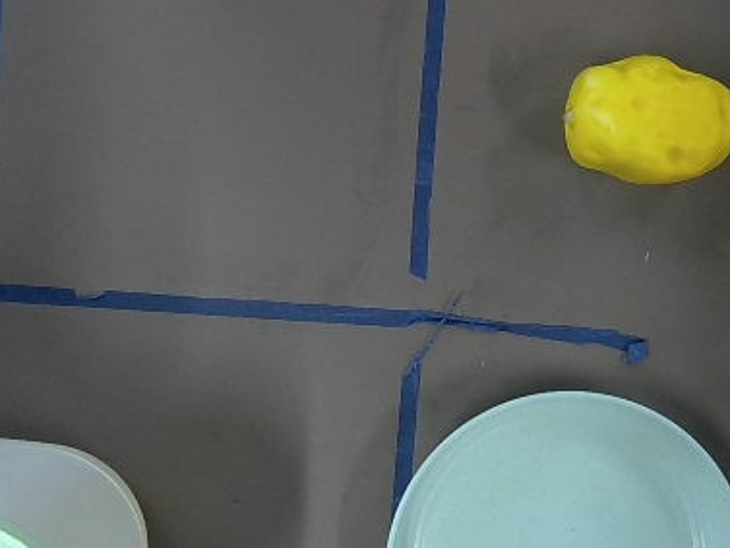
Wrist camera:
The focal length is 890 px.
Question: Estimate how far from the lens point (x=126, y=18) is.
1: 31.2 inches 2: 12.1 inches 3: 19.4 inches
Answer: 3

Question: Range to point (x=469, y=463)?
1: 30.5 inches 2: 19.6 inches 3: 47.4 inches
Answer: 2

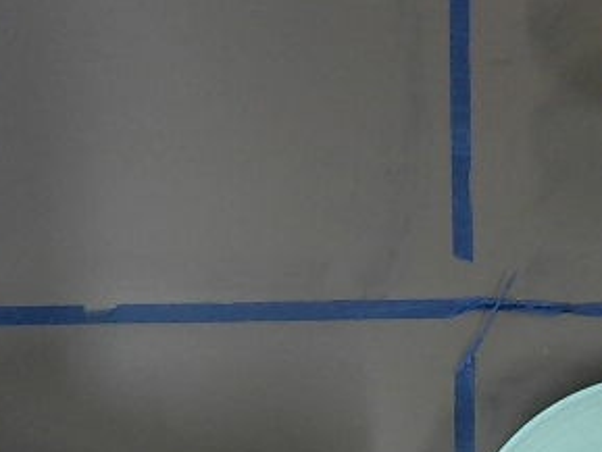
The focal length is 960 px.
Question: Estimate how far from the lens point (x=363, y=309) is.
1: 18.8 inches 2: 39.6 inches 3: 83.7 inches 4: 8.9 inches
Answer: 1

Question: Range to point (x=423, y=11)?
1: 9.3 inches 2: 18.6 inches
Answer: 2

